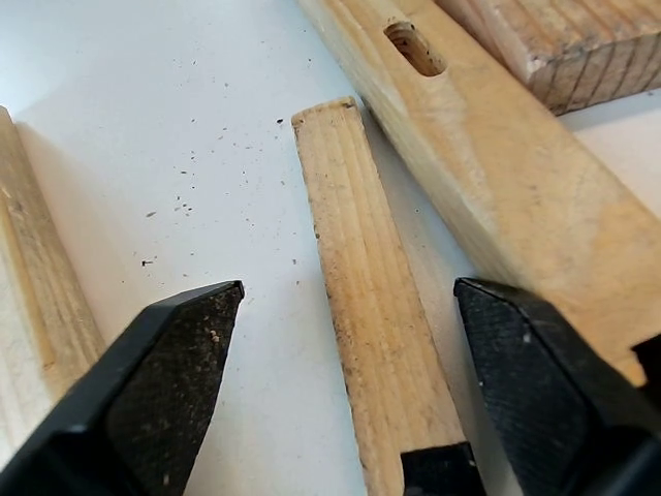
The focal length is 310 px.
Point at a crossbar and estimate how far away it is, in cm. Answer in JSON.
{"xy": [367, 310], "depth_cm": 8.8}
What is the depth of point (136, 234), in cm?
11.7
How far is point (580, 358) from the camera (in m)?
0.055
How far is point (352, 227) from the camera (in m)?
0.097
